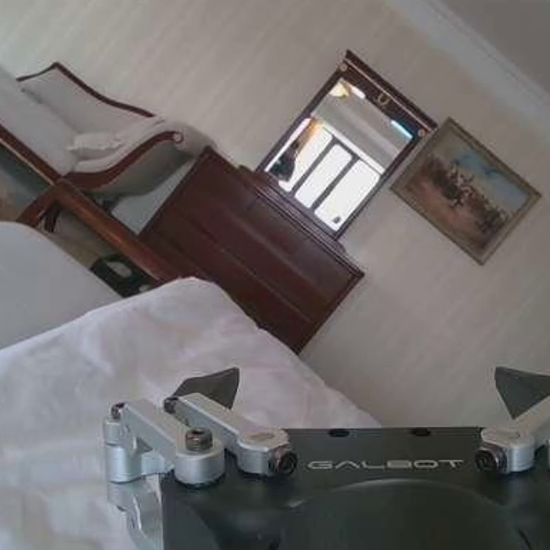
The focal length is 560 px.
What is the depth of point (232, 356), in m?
1.360
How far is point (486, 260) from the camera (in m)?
3.755
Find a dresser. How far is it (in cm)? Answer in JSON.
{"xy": [226, 229], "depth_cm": 327.3}
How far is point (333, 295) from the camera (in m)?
3.303
